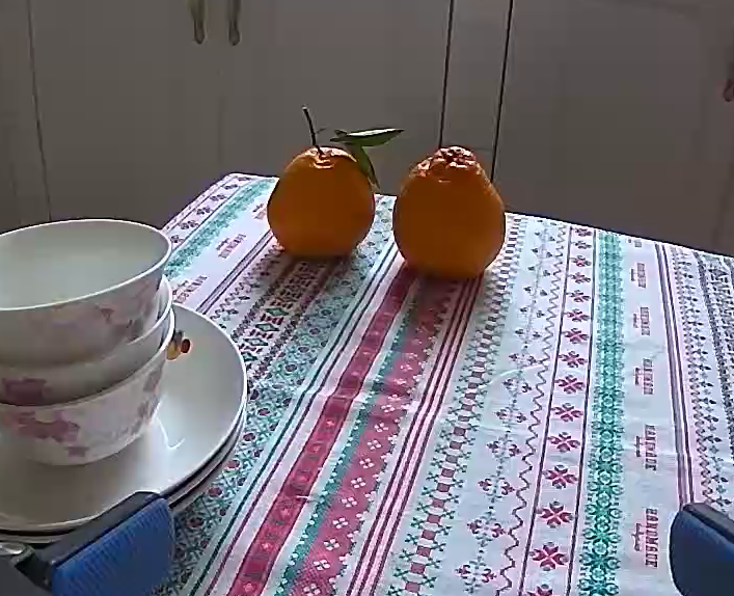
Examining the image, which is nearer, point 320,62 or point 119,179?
point 320,62

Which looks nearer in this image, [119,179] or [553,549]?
[553,549]

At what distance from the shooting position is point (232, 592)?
1.044 feet

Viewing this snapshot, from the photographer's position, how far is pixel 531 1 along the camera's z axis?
107.0 centimetres

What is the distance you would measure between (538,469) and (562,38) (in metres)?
0.869

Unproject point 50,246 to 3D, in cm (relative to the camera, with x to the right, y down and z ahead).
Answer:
(-16.1, -2.7, 37.0)

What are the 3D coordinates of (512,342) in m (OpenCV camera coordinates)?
(0.095, 0.029, 0.500)

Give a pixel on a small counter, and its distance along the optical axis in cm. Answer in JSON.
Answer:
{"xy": [555, 445], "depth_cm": 41.1}

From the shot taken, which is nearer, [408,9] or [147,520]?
[147,520]

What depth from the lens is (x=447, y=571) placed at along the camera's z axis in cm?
33.3

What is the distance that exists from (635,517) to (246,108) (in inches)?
41.00

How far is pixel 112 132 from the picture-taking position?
132.2cm

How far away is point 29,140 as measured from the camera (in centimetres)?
136.8

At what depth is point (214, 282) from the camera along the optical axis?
547 mm

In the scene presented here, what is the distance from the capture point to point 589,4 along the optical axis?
1.053 metres

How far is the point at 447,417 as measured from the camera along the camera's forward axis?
1.407 ft

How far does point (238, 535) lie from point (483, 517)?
0.118 metres

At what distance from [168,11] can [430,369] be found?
962 millimetres
